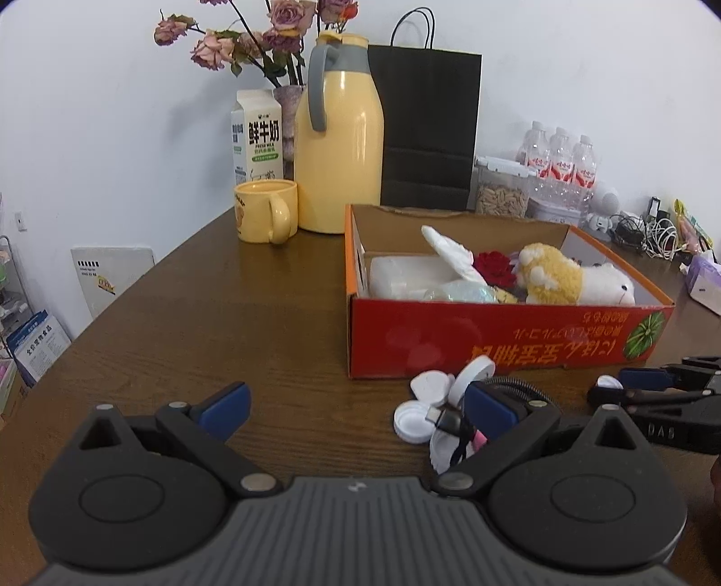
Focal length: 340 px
- depth to the spot at <217, 187>: 0.739 metres
- the spot at <340, 34> to the spot at <517, 358> depth separation: 0.127 metres
- depth of the spot at <245, 284>: 0.365 metres
- distance to the spot at <143, 212> minus distance to the spot at <528, 202>: 0.182 metres
- straight-line distance the spot at <245, 284> to the spot at <528, 202>: 0.562 metres
